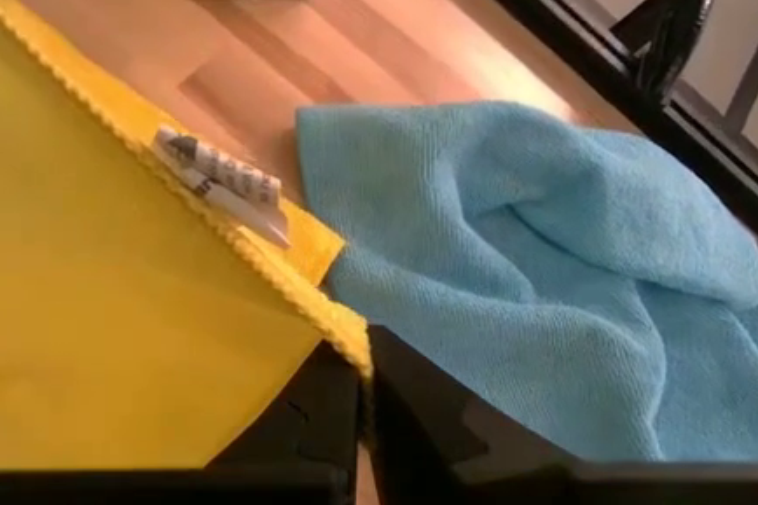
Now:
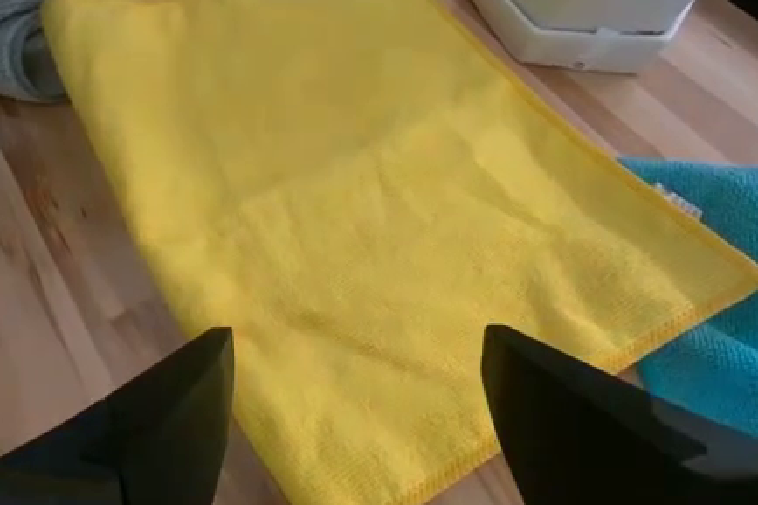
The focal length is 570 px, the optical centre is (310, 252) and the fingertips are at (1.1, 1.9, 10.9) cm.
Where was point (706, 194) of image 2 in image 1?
[379, 140]
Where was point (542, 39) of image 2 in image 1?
out of view
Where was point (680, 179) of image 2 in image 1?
[355, 125]
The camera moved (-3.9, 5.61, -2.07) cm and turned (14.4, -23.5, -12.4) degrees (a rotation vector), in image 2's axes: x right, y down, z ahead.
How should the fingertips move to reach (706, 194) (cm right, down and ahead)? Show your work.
In image 1: (379, 140)
Lens distortion: small
Corrected for the turn = (379, 140) rotated by (-14.4, 23.5, 12.4) degrees = (651, 328)
Shift in y = 328 - 194 = 134 px
Pixels from centre = 328 - 252 = 76 px
Depth = (focal length * move down - pixels from centre * move ahead) / shift = (570 * 5.61 - 76 * (-2.07)) / 134 = (3197.7 - (-157.32)) / 134 = 3355.02 / 134 = 25.0 cm
Right of the camera: about 17.5 cm
Down from the camera: about -2.6 cm
Offset = (right, down, depth) - fingertips = (17.5, -2.6, 25.0) - (1.1, 1.9, 10.9) = (16.4, -4.5, 14.1) cm
Between the fingers? no
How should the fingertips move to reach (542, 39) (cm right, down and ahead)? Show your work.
In image 1: out of view, so can't triangulate
Depth: about 29.9 cm
Right of the camera: about 12.3 cm
Down from the camera: about -11.3 cm
Offset = (right, down, depth) - fingertips = (12.3, -11.3, 29.9) - (1.1, 1.9, 10.9) = (11.2, -13.2, 19.0) cm
Between the fingers? no
